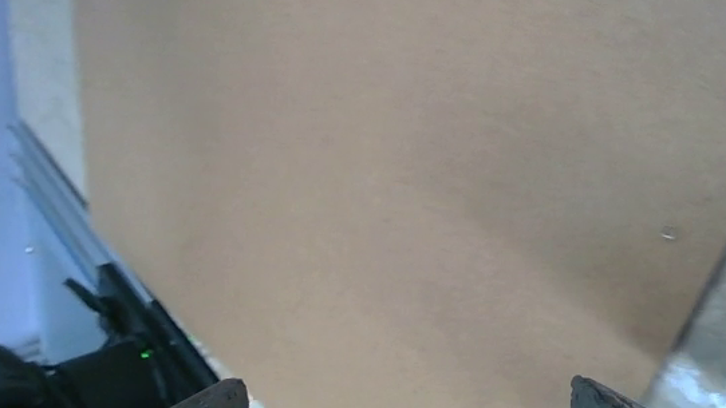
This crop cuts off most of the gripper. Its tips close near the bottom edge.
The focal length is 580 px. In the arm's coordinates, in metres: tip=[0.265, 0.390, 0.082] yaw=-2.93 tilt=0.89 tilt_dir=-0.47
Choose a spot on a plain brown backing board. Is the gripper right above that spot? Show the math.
Plain brown backing board: pixel (409, 145)
Going straight down, the gripper lands at: (536, 331)
Gap right in the image ≈ -0.053 m
Gap up in the image ≈ 0.056 m
Image right, in the arm's axes = (cos(yaw), sin(yaw)) = (cos(-2.93), sin(-2.93)) = (-0.978, -0.210)
Image up, in the arm's axes = (-sin(yaw), cos(yaw)) = (0.210, -0.978)
Move = gap right * image right + gap up * image up = -0.053 * (-0.978, -0.210) + 0.056 * (0.210, -0.978) = (0.064, -0.044) m
Target = tip + move = (0.265, 0.390) + (0.064, -0.044) = (0.329, 0.346) m
Distance to move = sqrt(0.064^2 + (-0.044)^2) = 0.078 m
Lined up (within 0.02 m)? 0.078 >= 0.02, so no
